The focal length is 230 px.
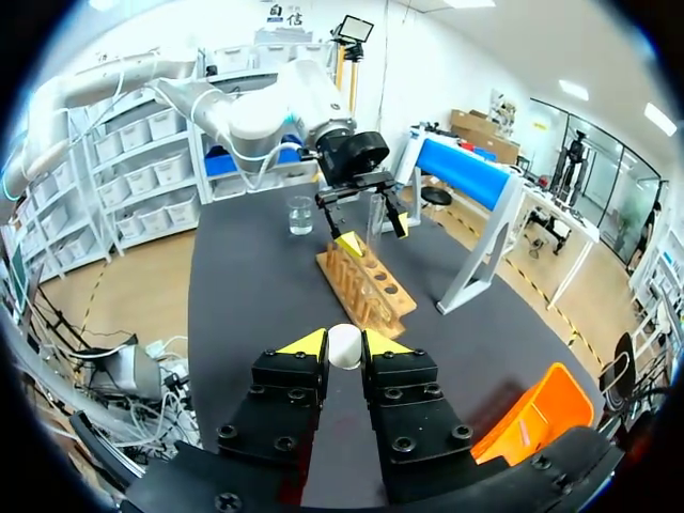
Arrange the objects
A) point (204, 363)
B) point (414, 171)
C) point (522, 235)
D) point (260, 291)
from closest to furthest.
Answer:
point (204, 363) < point (260, 291) < point (414, 171) < point (522, 235)

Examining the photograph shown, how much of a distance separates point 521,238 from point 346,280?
270.6 centimetres

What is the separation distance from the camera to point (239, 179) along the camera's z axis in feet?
6.448

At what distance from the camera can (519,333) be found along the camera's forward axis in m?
0.341

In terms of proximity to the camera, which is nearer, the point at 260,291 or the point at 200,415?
the point at 200,415

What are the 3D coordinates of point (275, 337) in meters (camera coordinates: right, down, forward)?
(-0.119, 0.147, 0.345)

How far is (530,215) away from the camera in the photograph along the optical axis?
93.43 inches

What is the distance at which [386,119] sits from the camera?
8.113 feet

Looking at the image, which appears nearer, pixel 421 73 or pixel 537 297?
pixel 537 297

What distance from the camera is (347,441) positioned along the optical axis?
0.218 metres

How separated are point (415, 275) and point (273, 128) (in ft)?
1.338

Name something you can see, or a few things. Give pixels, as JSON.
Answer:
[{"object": "stopper", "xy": [345, 347]}]

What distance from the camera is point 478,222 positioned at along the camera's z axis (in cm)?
229.7

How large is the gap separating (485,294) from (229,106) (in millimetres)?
702

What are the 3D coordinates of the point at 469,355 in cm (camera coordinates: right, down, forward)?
(21.6, 18.6, 32.1)

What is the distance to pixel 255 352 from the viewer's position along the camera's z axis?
12.54 inches

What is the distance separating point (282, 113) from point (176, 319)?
144.7 centimetres

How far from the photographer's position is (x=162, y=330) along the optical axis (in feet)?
3.356
